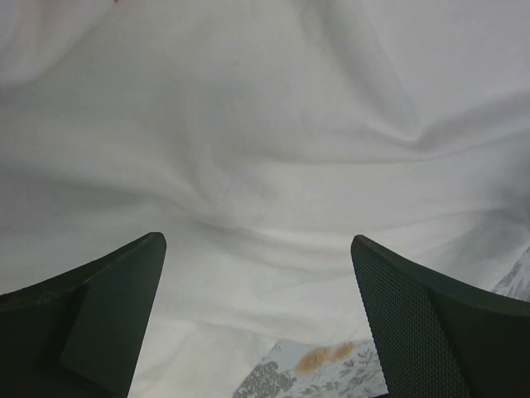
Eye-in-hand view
Tell me the gap between the fingertips and the cream-white t-shirt at (273, 149).
=> About 5.7 cm.
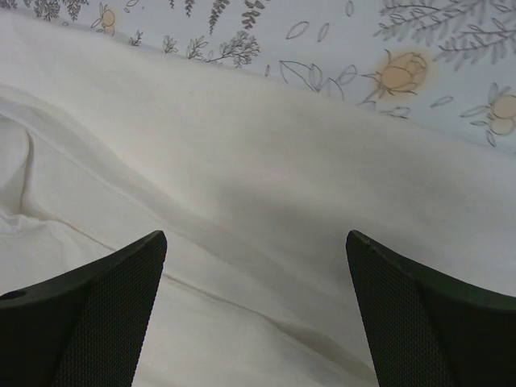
Tell me the gap between the fingertips and the cream-white t-shirt at (242, 177).
=> About 5.0 cm.
